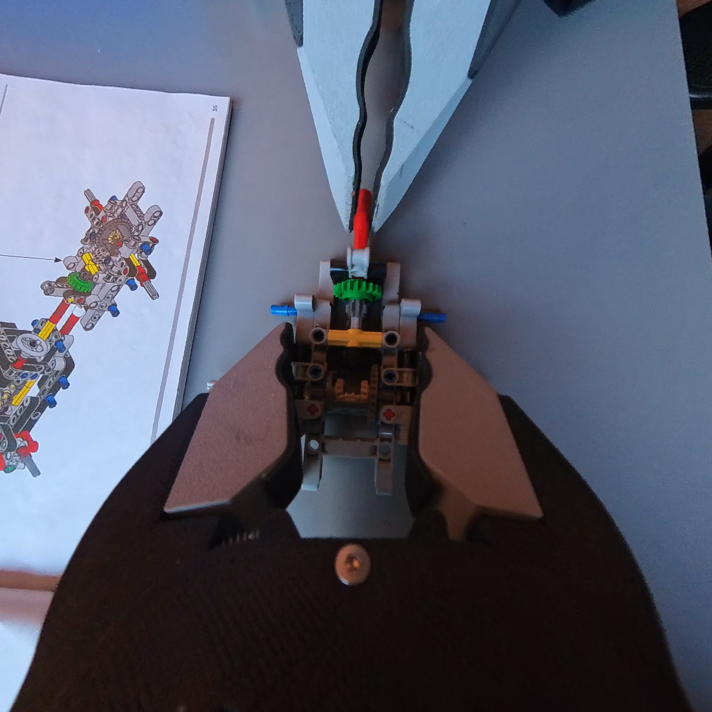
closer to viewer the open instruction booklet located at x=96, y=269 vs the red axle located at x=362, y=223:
the red axle
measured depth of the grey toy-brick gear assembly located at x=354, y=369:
5.4 in
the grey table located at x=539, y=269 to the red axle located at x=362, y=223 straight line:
4.0 in
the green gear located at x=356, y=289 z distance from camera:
5.0 in
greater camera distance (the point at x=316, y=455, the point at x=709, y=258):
the point at x=709, y=258
